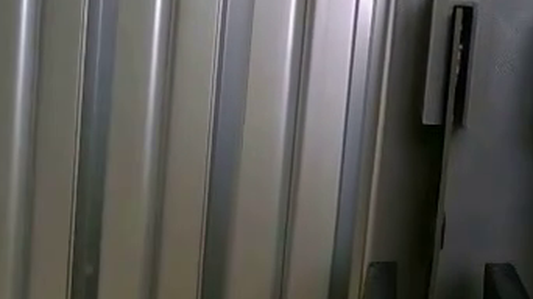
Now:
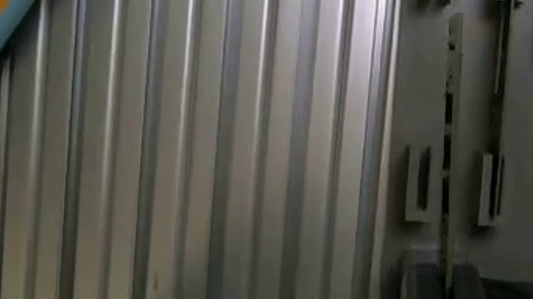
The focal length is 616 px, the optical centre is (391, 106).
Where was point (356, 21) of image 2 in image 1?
[306, 144]
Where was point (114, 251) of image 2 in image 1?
out of view
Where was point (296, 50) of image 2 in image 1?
[202, 194]
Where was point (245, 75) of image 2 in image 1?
[113, 235]
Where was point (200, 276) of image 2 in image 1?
out of view
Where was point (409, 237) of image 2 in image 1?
out of view
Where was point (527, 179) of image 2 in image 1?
out of view
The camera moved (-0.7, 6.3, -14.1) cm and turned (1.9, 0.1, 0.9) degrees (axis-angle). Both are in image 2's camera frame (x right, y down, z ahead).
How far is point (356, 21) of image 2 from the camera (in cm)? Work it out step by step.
Same point in image 1: (306, 144)
Lens distortion: small
Corrected for the turn = (306, 144) rotated by (-1.9, -0.1, -0.9) degrees = (305, 166)
Shift in y = 166 - 21 = 145 px
Pixels from centre = 166 - 106 = 60 px
Depth = (focal length * move down - pixels from centre * move ahead) / shift = (616 * 6.3 - 60 * (-14.1)) / 145 = (3880.8 - (-846)) / 145 = 4726.8 / 145 = 32.6 cm
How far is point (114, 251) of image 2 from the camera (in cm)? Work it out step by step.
Same point in image 1: out of view, so can't triangulate
Depth ~ 32.5 cm
